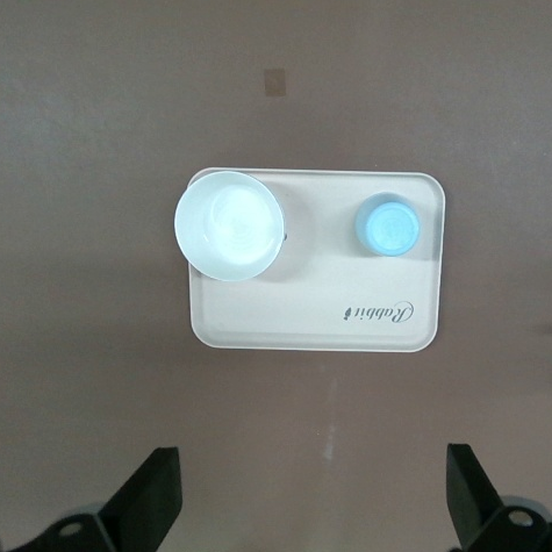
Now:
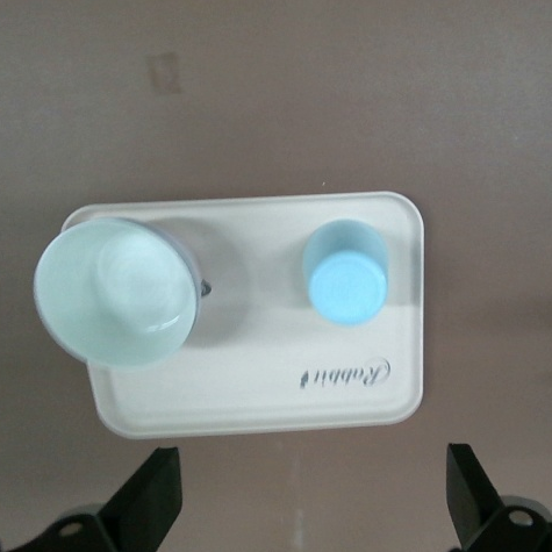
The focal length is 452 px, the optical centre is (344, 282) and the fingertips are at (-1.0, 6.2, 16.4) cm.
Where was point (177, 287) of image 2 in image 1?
[265, 230]
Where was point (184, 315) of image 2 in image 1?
[268, 250]
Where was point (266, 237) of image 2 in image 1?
[331, 201]
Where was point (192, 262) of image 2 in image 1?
[279, 211]
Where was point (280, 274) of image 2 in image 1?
[338, 230]
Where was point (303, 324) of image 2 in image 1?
[351, 270]
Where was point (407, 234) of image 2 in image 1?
[433, 206]
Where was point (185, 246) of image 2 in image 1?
[274, 201]
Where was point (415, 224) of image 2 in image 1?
[439, 199]
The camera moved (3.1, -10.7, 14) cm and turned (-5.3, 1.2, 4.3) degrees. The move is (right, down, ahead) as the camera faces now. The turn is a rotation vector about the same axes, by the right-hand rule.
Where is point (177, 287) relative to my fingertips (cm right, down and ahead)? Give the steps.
Same point in image 1: (265, 230)
Lens distortion: small
Corrected for the turn = (265, 230) rotated by (5.3, -1.2, -4.3) degrees = (249, 193)
Parallax in y = 193 − 287 = -94 px
Pixels from centre = 193 − 282 = -89 px
Depth = (focal length × move down − pixels from centre × move ahead) / parallax = (452 × (-10.7) − (-89) × 14) / (-94) = (-4836.4 − (-1246)) / (-94) = -3590.4 / (-94) = 38.2 cm
Right of the camera = (x − centre x) × depth / focal length = (177 − 344) × 38.2 / 452 = -14.1 cm
Down from the camera = (y − centre y) × depth / focal length = (287 − 282) × 38.2 / 452 = 0.4 cm
From the fingertips = (right, down, depth) − fingertips = (-14.1, 0.4, 38.2) − (-1.0, 6.2, 16.4) = (-13.1, -5.8, 21.8) cm
Between the fingers? no
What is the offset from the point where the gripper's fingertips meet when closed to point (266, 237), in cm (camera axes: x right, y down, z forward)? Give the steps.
Same point in image 1: (331, 201)
Lens distortion: small
Corrected for the turn = (331, 201) rotated by (5.3, -1.2, -4.3) degrees = (313, 159)
Parallax in y = 159 − 237 = -78 px
Pixels from centre = 159 − 282 = -123 px
Depth = (focal length × move down − pixels from centre × move ahead) / parallax = (452 × (-10.7) − (-123) × 14) / (-78) = (-4836.4 − (-1722)) / (-78) = -3114.4 / (-78) = 39.9 cm
Right of the camera = (x − centre x) × depth / focal length = (266 − 344) × 39.9 / 452 = -6.9 cm
Down from the camera = (y − centre y) × depth / focal length = (237 − 282) × 39.9 / 452 = -4.0 cm
From the fingertips = (right, down, depth) − fingertips = (-6.9, -4.0, 39.9) − (-1.0, 6.2, 16.4) = (-5.9, -10.2, 23.5) cm
Between the fingers? no
